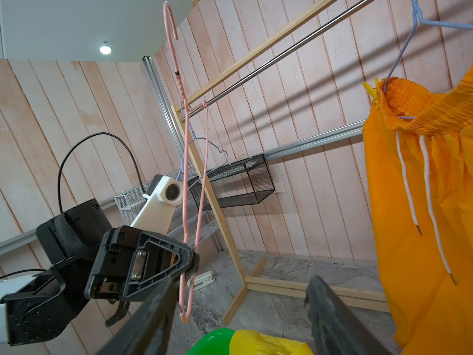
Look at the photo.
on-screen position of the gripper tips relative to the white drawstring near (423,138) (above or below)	below
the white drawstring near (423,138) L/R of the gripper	right
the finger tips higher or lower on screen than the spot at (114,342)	higher
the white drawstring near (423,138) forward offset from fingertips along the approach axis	212 mm
